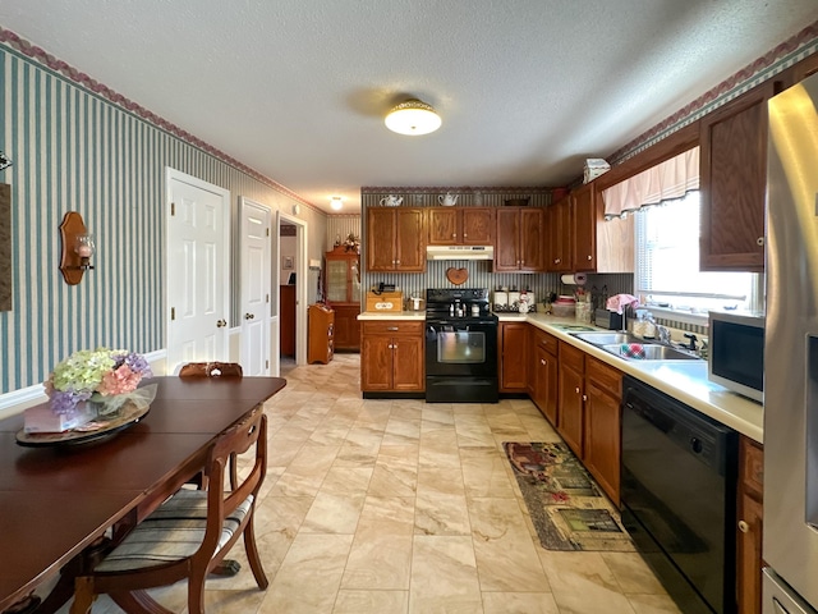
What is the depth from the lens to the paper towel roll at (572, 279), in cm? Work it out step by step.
Opposite edges: (560, 279), (587, 279)
Actual size across the line of sight ≈ 27.0 cm
Size in pixels = 587 − 560 = 27 px
Focal length ≈ 390 px
Distance from the camera = focal length × actual size ÷ size in pixels = 390 × 27.0 ÷ 27 = 390.0 cm
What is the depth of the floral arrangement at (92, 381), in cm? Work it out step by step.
Opposite edges: (46, 382), (149, 375)
Actual size across the line of sight ≈ 34.2 cm
Size in pixels = √((149 − 46)² + (382 − 375)²) = 103 px
Distance from the camera = focal length × actual size ÷ size in pixels = 390 × 34.2 ÷ 103 = 129.5 cm
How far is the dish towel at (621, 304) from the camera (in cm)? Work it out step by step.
Opposite edges: (606, 300), (636, 306)
Actual size across the line of sight ≈ 22.1 cm
Size in pixels = √((636 − 606)² + (306 − 300)²) = 31 px
Distance from the camera = focal length × actual size ÷ size in pixels = 390 × 22.1 ÷ 31 = 278.0 cm
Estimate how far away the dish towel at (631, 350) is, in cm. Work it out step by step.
Opposite edges: (619, 351), (644, 351)
Actual size across the line of sight ≈ 14.7 cm
Size in pixels = 644 − 619 = 25 px
Distance from the camera = focal length × actual size ÷ size in pixels = 390 × 14.7 ÷ 25 = 229.3 cm
